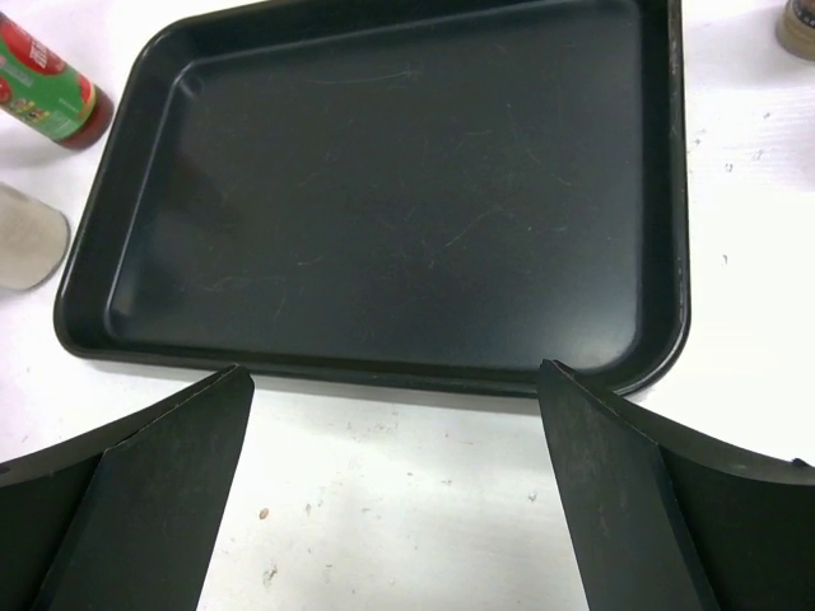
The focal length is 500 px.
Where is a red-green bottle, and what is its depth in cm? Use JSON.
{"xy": [43, 92], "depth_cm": 33.2}
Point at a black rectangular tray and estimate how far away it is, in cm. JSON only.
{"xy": [417, 194], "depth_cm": 26.9}
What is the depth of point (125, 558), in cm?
8.5
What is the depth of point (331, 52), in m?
0.322
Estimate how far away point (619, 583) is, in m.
0.091
